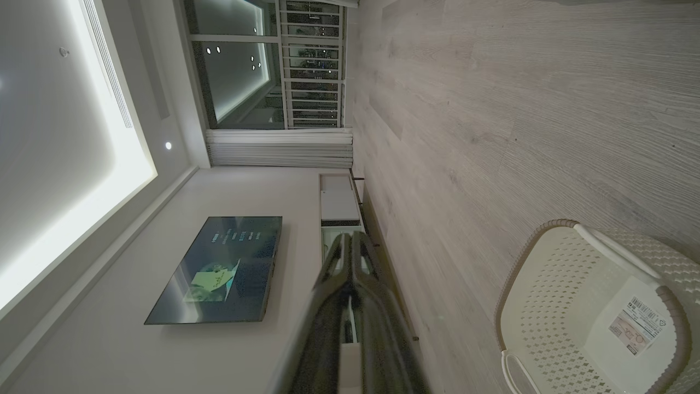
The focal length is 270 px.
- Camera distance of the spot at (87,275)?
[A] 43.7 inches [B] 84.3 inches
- [B] 84.3 inches
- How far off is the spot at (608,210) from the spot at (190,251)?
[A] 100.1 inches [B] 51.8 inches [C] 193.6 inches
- [A] 100.1 inches
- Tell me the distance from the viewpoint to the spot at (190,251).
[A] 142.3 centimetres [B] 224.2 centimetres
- [B] 224.2 centimetres
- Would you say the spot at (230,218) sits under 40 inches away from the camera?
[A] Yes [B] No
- [B] No
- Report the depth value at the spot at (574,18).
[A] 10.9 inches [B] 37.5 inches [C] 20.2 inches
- [C] 20.2 inches
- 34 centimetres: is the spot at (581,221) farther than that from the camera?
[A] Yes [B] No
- [A] Yes
